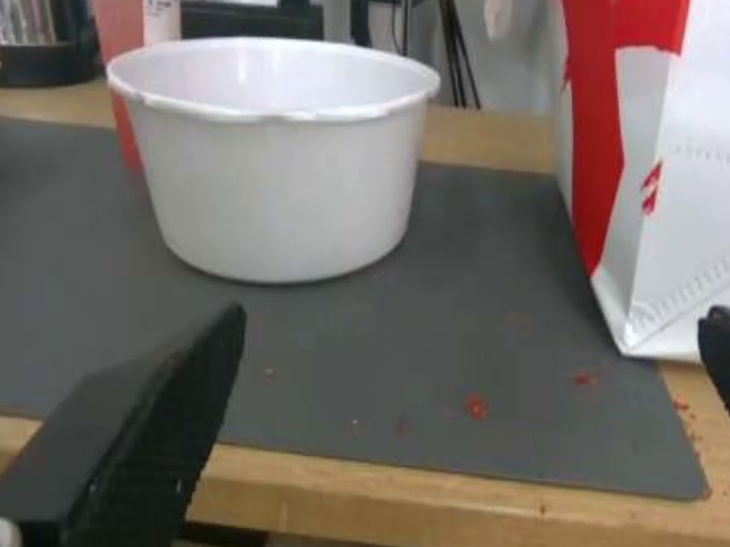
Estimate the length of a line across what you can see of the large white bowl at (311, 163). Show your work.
Actual size ≈ 18.2 cm
Edge pixels: (139, 151), (416, 171)
Apparent size = √((416 - 139)² + (171 - 151)²) = 278 px
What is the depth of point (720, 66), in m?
0.270
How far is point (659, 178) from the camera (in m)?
0.292
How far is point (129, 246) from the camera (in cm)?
39.8
